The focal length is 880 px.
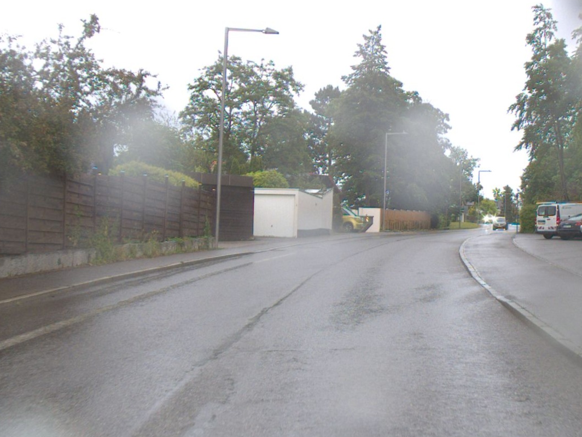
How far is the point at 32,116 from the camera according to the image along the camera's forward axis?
15.9 m

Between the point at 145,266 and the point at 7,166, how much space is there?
656 cm

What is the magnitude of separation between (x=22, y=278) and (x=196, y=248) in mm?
13237

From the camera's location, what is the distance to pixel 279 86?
75996 mm

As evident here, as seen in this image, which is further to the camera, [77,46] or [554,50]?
[554,50]

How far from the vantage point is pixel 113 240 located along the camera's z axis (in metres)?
22.7

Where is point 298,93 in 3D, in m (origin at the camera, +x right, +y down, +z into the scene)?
(0.67, -10.32, 76.56)

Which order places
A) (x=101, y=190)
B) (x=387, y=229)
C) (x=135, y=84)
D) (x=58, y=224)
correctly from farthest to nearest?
(x=387, y=229) > (x=101, y=190) > (x=58, y=224) > (x=135, y=84)

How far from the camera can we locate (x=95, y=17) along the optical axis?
16985 mm

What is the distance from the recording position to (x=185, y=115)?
76.7 m

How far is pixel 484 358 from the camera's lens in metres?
9.26

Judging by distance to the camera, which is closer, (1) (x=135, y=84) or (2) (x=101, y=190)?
(1) (x=135, y=84)

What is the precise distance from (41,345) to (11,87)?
869 centimetres

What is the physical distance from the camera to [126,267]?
21.3m

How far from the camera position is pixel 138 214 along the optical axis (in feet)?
82.0

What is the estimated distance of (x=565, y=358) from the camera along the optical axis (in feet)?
29.9

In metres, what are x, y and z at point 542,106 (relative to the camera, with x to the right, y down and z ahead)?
(20.31, -8.61, 70.09)

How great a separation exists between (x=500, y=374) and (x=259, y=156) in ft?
190

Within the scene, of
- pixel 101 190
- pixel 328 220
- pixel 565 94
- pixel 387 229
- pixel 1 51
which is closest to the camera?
pixel 1 51

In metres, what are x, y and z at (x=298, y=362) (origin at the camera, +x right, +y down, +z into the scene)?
(0.08, 1.40, 9.03)

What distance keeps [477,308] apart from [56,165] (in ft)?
27.7

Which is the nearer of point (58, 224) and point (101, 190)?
point (58, 224)

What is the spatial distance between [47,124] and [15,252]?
271 cm
